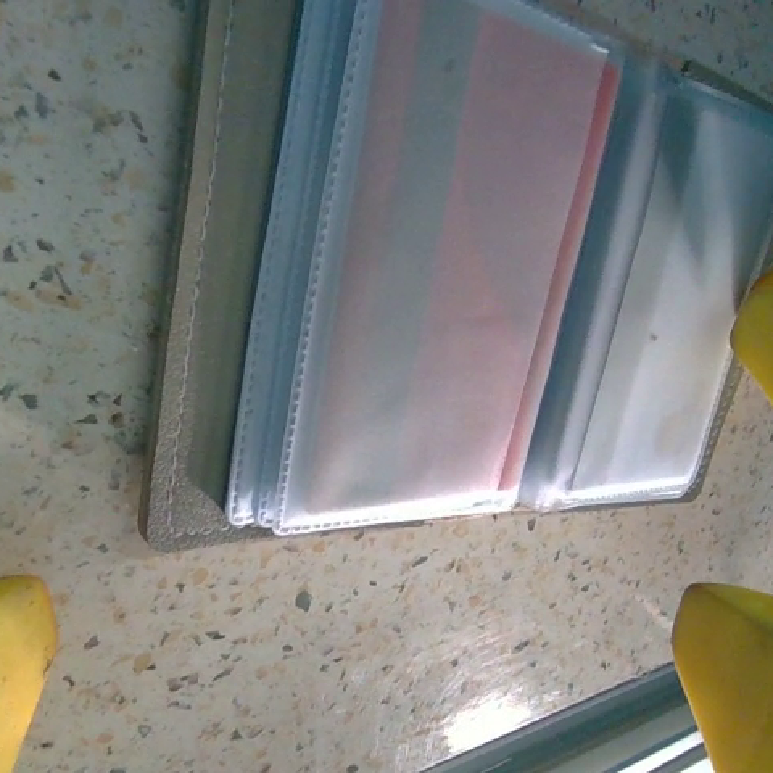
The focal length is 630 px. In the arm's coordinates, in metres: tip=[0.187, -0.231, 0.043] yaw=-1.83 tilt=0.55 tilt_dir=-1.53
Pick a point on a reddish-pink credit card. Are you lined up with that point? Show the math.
Reddish-pink credit card: at (490, 108)
Where the gripper would land: (300, 547)
Error right in the picture: about 0.037 m
Error up in the picture: about 0.073 m
Picture right, in the arm's axes = (cos(yaw), sin(yaw)) = (cos(-1.83), sin(-1.83)) = (-0.256, -0.967)
Picture up, in the arm's axes = (-sin(yaw), cos(yaw)) = (0.967, -0.256)
Move = error right * picture right + error up * picture up = 0.037 * (-0.256, -0.967) + 0.073 * (0.967, -0.256) = (0.061, -0.054) m
Target = tip + move = (0.187, -0.231) + (0.061, -0.054) = (0.248, -0.285) m
Distance to move = sqrt(0.061^2 + (-0.054)^2) = 0.081 m
Lined up (within 0.02 m)? 0.081 >= 0.02, so no
